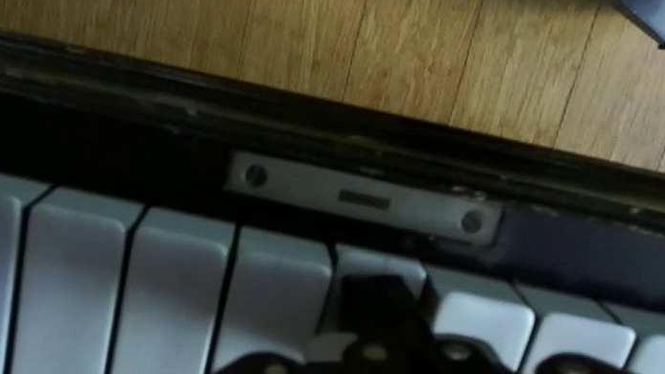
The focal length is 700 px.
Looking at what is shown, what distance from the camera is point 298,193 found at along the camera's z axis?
6.88 inches

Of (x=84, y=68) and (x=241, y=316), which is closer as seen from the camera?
(x=241, y=316)

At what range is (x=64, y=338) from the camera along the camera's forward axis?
15.7 cm

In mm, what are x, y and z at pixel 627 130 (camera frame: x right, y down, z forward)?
(355, -66, 924)

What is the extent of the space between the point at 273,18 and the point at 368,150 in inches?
27.49

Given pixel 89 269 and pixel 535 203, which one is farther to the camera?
pixel 535 203

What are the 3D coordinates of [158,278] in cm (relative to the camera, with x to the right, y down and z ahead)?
(-4.0, 2.1, 15.6)

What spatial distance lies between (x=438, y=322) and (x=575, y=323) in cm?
3.1

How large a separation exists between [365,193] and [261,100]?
0.159ft

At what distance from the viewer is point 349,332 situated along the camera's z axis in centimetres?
14.9

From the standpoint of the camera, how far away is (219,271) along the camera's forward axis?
157mm

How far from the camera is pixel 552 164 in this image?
0.215 m

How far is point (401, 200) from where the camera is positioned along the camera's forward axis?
17.7 centimetres

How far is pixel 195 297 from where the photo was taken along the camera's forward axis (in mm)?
158

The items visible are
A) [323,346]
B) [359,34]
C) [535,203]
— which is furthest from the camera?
[359,34]

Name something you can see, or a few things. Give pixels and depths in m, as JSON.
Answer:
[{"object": "white key", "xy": [381, 261], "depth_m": 0.173}]

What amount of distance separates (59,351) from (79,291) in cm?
1.7

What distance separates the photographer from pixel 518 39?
88.6 cm
